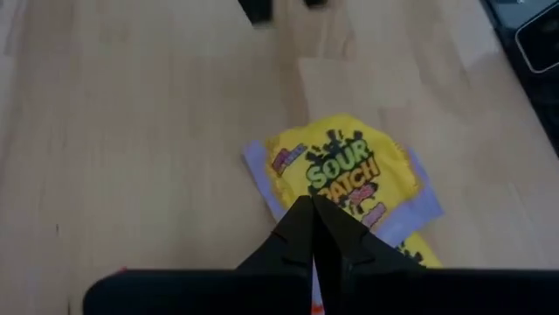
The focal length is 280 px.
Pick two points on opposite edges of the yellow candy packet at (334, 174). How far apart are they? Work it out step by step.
Real size ≈ 11.1 cm
Opposite edges: (244, 147), (439, 206)
Size in pixels = √((439 − 244)² + (206 − 147)²) = 204 px
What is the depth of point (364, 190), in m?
0.14
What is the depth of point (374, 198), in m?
0.14
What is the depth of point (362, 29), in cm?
20.1
